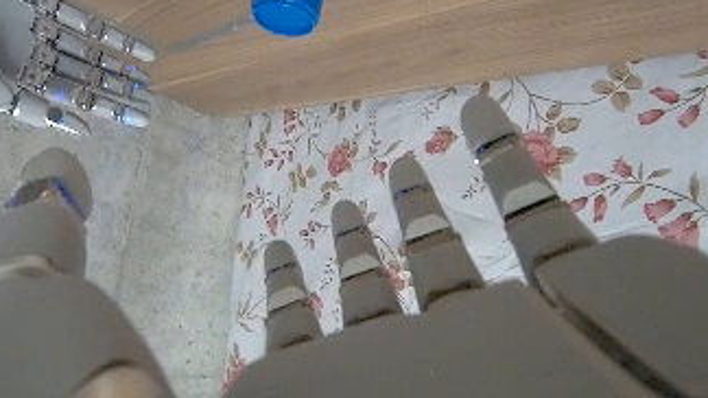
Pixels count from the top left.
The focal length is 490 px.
I'm trying to figure out if the surface at [121, 75] or the surface at [278, 204] is closer to the camera. Which?
The surface at [121, 75] is closer.
Could you figure out which of the surface at [481, 208] and the surface at [267, 221] is farther away?
The surface at [267, 221] is farther.
Given the surface at [315, 97] and the surface at [254, 239], return the one closer to the camera.
The surface at [315, 97] is in front.
Say the depth of the surface at [164, 171]. Give it in millimetres.
918 mm or so.
How far is the surface at [278, 204] located from the surface at [164, 171] in millimetres?
Somewhere around 244 mm.
